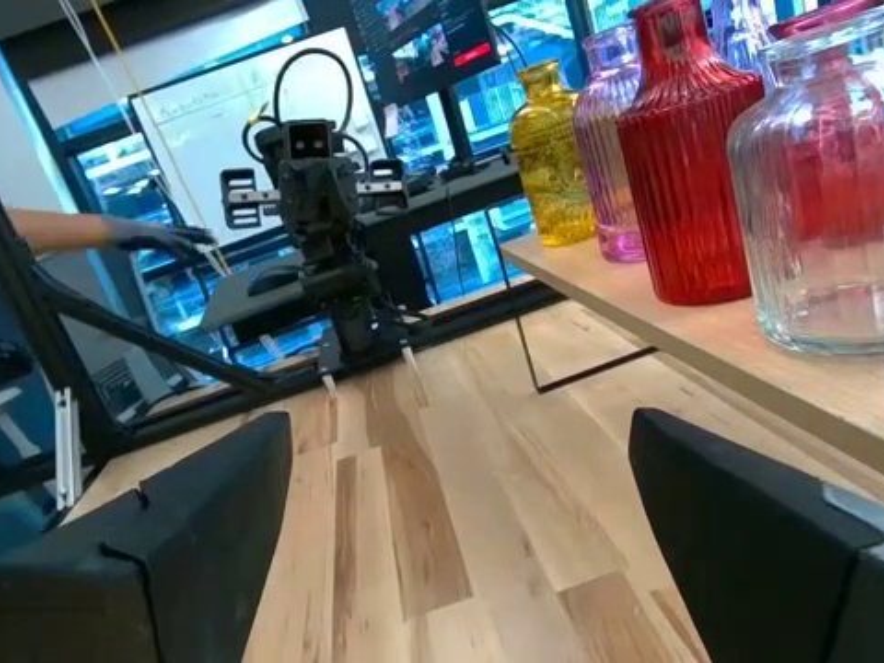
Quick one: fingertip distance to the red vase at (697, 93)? 20.2 centimetres
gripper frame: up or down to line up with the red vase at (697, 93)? up
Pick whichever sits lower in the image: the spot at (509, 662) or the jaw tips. the spot at (509, 662)
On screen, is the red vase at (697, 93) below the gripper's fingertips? no
